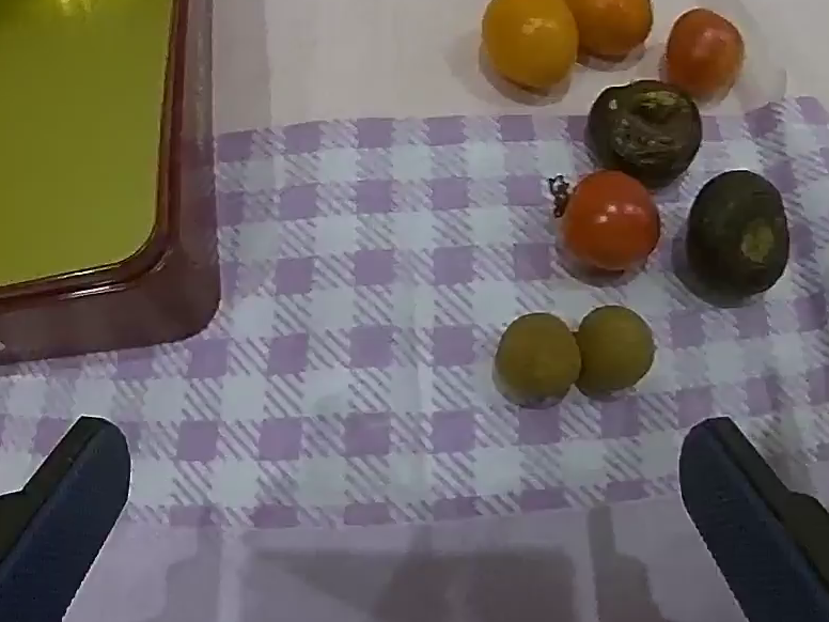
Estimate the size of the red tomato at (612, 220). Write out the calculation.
Real span ~ 3.0 cm
Opposite edges: (596, 267), (628, 175)
Span in pixels = sqrt((628 - 596)**2 + (267 - 175)**2) = 97 px
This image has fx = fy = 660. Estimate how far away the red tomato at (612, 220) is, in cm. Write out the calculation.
Distance = focal length * real span / span in pixels = 660 * 3.0 / 97 = 20.4 cm
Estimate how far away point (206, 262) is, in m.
0.189
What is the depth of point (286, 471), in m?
0.178
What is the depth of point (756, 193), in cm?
19.1
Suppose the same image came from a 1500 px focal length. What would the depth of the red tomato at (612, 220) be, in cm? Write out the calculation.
Distance = focal length * real span / span in pixels = 1500 * 3.0 / 97 = 46.4 cm
